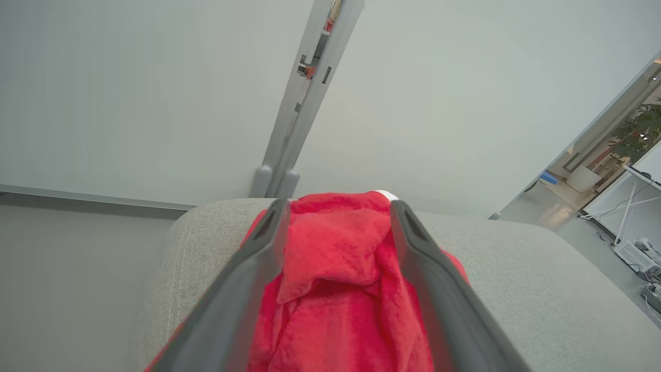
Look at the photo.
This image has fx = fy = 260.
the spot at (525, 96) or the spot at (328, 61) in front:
the spot at (328, 61)
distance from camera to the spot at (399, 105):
60.5 cm
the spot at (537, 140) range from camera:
80.4 cm
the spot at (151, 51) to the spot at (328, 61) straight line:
31.5 cm
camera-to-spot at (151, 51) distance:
41.7 cm
